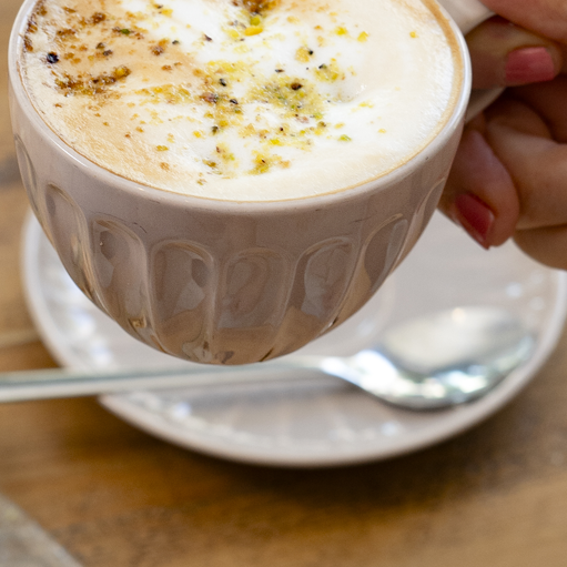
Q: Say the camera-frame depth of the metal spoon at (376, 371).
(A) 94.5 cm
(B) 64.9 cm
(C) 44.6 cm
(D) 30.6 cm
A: (C) 44.6 cm
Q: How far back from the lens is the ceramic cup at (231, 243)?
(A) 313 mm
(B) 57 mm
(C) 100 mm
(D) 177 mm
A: (A) 313 mm
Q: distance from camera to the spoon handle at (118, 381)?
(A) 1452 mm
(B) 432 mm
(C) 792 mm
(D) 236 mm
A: (B) 432 mm
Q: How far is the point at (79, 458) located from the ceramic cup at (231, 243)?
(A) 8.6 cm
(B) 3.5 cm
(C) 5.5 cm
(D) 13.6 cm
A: (D) 13.6 cm
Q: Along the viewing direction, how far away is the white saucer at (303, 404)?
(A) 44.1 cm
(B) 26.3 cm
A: (A) 44.1 cm
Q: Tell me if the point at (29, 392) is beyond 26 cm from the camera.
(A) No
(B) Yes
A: (B) Yes
